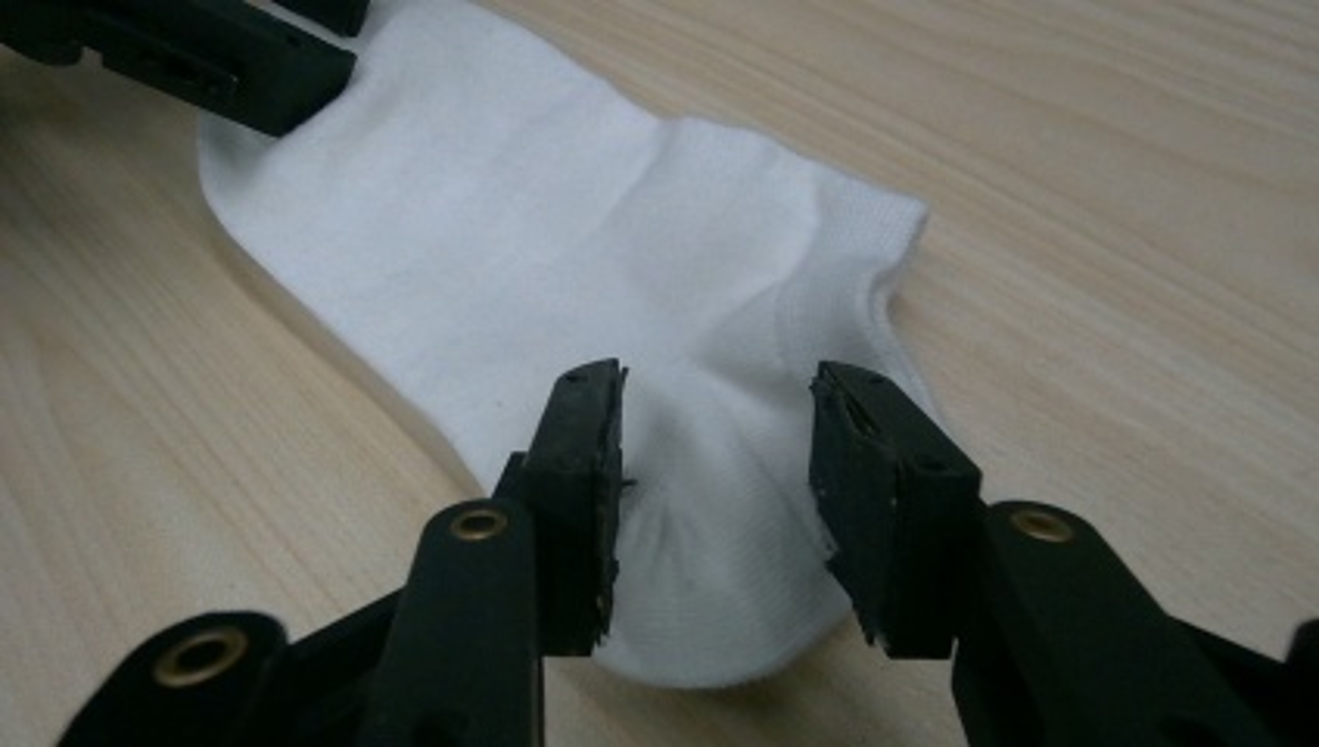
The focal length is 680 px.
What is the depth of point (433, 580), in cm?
6.0
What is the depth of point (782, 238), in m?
0.114
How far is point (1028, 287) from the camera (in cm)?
12.9
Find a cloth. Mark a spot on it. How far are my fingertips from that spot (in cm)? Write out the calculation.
Where the fingertips would meet: pixel (711, 412), depth ≈ 11.2 cm
Cloth: pixel (511, 228), depth ≈ 13.3 cm
Ahead = object depth − fingertip depth = 13.3 − 11.2 = 2.1 cm
Right of the fingertips ≈ -3.8 cm
Down from the fingertips ≈ -3.5 cm
Distance = √(ahead² + right² + down²) = √(2.1² + (-3.8)² + (-3.5)²) = 5.6 cm
